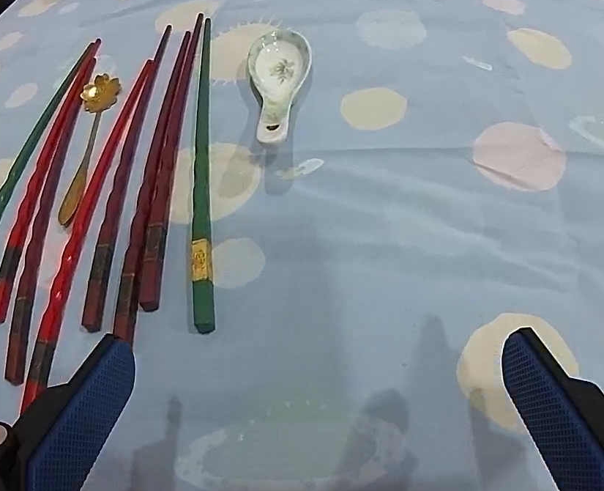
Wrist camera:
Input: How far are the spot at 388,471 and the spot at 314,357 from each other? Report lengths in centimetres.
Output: 4.9 cm
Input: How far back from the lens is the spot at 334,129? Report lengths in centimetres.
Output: 22.2 cm
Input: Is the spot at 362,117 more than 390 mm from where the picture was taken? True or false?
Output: false
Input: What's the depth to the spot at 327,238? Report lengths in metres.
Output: 0.187 m
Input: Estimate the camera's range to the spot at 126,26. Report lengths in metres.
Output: 0.319 m
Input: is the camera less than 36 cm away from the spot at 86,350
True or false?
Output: true
